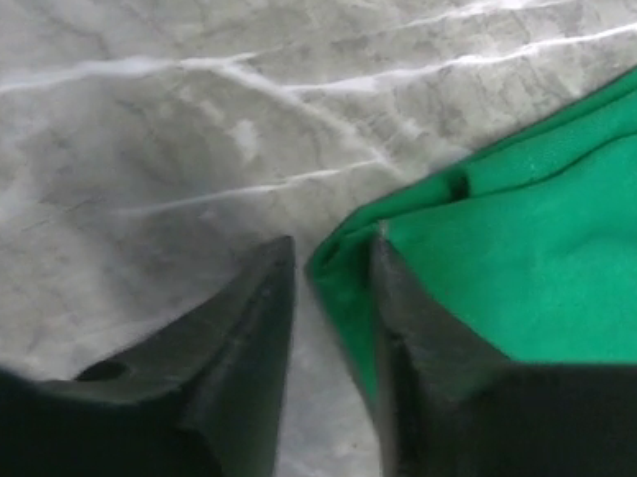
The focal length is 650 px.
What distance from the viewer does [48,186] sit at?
12.9 cm

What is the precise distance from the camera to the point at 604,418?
32 millimetres

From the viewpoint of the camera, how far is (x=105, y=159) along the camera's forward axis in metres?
0.131

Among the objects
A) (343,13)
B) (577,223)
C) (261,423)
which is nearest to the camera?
(261,423)

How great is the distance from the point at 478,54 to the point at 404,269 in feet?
0.200

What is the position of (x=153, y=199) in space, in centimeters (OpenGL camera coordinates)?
(-3.5, 0.9, -13.8)

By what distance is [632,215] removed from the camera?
16.1cm

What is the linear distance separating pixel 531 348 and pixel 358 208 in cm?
5.8

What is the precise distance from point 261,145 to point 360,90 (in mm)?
25

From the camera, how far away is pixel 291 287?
14.7cm

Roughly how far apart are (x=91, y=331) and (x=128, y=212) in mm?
29

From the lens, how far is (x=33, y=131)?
0.124 meters

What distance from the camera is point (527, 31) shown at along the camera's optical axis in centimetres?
15.3

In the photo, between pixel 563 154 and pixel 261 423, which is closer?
pixel 261 423

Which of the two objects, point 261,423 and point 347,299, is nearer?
point 261,423

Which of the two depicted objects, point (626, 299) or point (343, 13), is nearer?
point (343, 13)

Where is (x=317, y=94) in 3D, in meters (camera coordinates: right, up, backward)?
(0.000, 0.032, -0.140)

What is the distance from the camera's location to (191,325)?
96mm

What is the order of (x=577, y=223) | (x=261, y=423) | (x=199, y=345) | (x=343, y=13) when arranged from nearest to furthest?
1. (x=199, y=345)
2. (x=261, y=423)
3. (x=343, y=13)
4. (x=577, y=223)

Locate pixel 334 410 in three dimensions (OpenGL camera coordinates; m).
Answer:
(0.004, -0.046, -0.179)

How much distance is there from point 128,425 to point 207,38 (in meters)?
0.096

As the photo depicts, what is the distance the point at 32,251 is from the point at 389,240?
76mm

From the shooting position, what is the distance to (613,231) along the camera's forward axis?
161 millimetres
